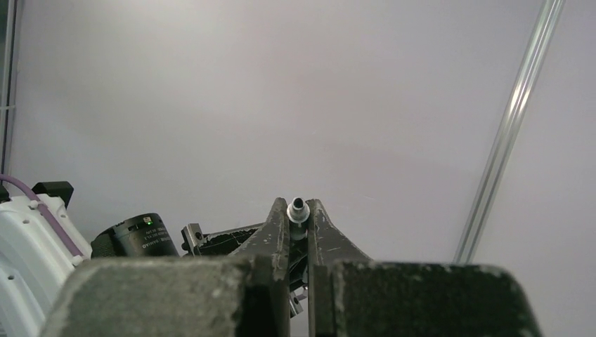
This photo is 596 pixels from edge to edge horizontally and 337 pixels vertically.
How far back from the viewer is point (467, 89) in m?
0.71

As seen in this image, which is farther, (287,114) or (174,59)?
(287,114)

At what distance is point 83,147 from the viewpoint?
1.756 ft

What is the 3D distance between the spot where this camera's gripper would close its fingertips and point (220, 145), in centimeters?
47.7

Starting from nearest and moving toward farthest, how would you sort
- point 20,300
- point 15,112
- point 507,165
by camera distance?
point 20,300, point 15,112, point 507,165

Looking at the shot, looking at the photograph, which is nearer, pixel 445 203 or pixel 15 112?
pixel 15 112

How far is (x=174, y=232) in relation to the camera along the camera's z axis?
61.2 centimetres

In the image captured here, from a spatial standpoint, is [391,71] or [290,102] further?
[391,71]

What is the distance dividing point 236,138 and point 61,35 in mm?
329

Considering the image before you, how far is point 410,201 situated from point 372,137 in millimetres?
196

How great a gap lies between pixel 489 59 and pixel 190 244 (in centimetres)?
79.5

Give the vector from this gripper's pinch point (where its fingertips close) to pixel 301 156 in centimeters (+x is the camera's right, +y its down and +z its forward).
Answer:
(0.2, -4.3, 49.4)

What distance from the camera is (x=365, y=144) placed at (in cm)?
67.5

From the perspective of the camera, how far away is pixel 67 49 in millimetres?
498

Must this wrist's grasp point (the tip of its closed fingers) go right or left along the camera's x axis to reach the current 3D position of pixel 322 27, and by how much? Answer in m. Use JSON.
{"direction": "right", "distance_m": 0.044}

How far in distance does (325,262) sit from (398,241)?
73.9cm

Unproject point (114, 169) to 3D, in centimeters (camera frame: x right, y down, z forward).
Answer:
(-34.5, 0.1, 55.6)

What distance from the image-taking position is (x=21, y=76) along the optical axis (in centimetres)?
49.0

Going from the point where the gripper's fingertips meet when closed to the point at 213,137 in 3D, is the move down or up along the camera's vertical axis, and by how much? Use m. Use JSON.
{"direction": "up", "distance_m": 0.080}

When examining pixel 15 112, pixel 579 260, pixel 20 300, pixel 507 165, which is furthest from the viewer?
pixel 507 165

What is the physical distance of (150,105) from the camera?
548 millimetres

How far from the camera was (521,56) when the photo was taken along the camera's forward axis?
73.1 cm

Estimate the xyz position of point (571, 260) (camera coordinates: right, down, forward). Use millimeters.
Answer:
(545, 184, 602)

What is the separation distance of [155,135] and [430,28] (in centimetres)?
61.3

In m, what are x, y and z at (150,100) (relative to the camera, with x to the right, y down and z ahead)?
(-0.272, -0.125, 0.546)

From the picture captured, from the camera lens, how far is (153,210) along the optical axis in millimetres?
591

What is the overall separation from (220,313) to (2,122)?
64.6 cm
